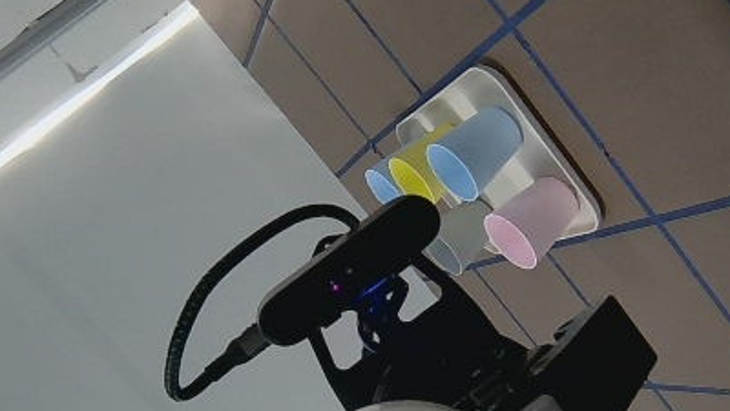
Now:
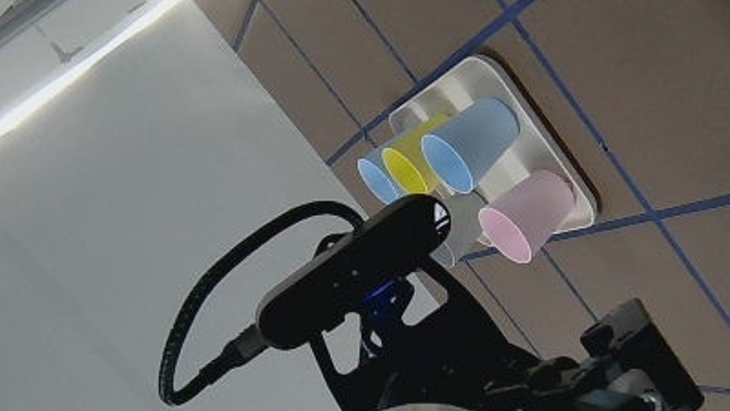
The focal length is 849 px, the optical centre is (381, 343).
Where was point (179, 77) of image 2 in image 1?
[192, 94]
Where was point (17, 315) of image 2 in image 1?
[35, 330]
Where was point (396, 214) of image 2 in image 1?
[390, 213]
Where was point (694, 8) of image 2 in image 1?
[687, 14]
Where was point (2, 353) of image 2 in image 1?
[21, 368]
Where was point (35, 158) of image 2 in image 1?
[51, 175]
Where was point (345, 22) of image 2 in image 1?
[351, 36]
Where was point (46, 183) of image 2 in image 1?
[62, 200]
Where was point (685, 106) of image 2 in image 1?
[682, 111]
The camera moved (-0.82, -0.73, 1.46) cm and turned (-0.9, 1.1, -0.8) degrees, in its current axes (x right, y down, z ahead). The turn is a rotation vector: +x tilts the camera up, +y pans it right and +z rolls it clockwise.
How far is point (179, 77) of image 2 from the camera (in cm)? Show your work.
Same point in image 1: (192, 94)
Lens distortion: small
Without the rotation = (192, 94) rotated by (0.9, -1.1, 0.8) degrees = (177, 76)
Shift in x = 177 − 179 = -2 px, too small to triangulate
Estimated depth ≈ 230.5 cm
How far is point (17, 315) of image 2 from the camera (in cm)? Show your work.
Same point in image 1: (35, 330)
Lens distortion: small
Without the rotation = (35, 330) rotated by (0.9, -1.1, 0.8) degrees = (16, 312)
Shift in y = 312 − 315 = -3 px, too small to triangulate
Estimated depth ≈ 222.4 cm
